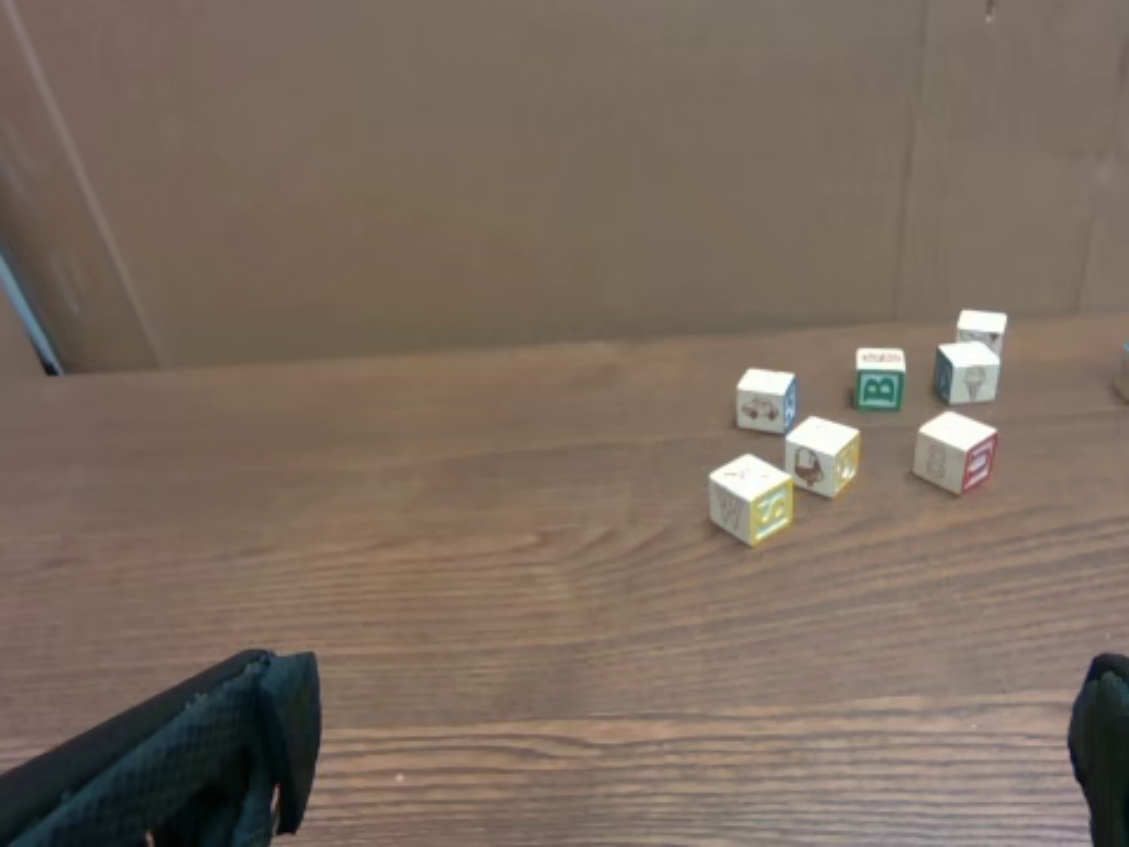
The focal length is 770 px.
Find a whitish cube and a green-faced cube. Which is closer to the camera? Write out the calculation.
Whitish cube: pixel (749, 483), depth ~ 38.3 cm
Green-faced cube: pixel (880, 361), depth ~ 49.2 cm
Depths: 38.3 < 49.2
Answer: whitish cube
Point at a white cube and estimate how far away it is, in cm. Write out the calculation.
Pixel: (958, 443)
Edges: (918, 439), (993, 468)
Size in the image = sqrt((993 - 918)**2 + (468 - 439)**2) = 80 px
Actual size ~ 4.4 cm
Depth = focal length * actual size / size in the image = 770 * 4.4 / 80 = 42.4 cm
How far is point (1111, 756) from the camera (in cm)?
8.6
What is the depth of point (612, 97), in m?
0.557
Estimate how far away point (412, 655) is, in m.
0.334
